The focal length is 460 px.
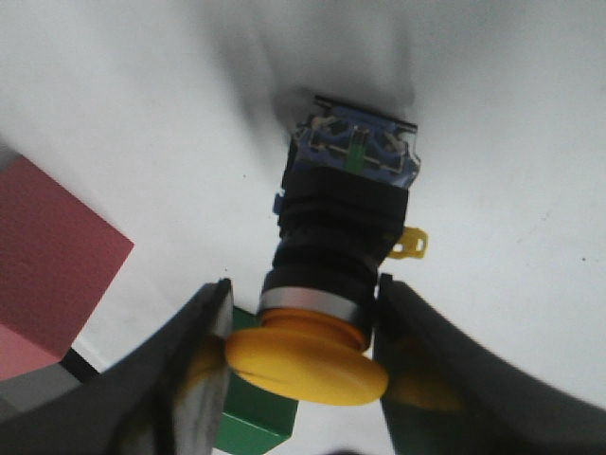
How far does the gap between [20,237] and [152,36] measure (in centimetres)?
9.5

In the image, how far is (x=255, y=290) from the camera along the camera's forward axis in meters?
0.223

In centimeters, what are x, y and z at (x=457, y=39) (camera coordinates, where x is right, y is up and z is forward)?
(4.0, 4.3, 12.2)

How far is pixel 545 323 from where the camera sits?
0.196 meters

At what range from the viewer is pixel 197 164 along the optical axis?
6.86 inches

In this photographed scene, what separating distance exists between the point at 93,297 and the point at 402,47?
15.4cm

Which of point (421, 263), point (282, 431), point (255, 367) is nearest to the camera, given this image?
point (255, 367)

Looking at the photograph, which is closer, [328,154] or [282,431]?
[328,154]

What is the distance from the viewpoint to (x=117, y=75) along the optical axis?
154mm

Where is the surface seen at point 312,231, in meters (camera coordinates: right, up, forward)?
(0.002, -0.006, 0.111)

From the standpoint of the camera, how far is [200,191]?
0.184 meters

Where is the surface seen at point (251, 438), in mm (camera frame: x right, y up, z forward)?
(-24, -107, 216)

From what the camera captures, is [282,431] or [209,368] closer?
[209,368]

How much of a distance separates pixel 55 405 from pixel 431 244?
0.139 meters

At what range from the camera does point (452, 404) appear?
76 millimetres

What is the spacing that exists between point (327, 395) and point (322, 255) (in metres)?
0.030

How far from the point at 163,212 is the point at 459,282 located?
0.414 ft

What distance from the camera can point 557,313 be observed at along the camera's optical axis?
190mm

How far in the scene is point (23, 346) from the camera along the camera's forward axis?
0.174m

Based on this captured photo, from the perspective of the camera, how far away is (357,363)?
0.095 metres

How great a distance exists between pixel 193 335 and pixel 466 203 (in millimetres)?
106

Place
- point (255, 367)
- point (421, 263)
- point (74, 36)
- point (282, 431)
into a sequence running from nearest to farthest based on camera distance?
point (255, 367) → point (74, 36) → point (421, 263) → point (282, 431)

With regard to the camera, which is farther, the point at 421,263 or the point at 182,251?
the point at 182,251
